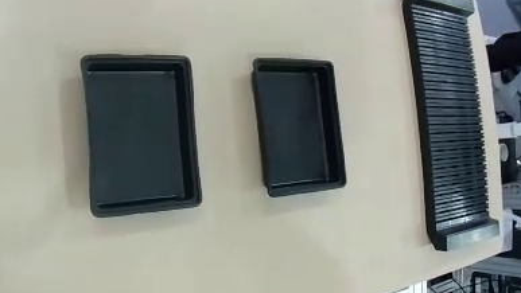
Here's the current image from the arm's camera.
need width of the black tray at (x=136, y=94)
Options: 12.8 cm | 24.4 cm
12.8 cm

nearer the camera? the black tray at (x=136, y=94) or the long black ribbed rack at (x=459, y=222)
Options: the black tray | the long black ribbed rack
the black tray

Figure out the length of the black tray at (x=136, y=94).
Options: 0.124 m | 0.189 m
0.189 m

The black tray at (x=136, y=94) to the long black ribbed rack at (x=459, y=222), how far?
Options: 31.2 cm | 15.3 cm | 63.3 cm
63.3 cm

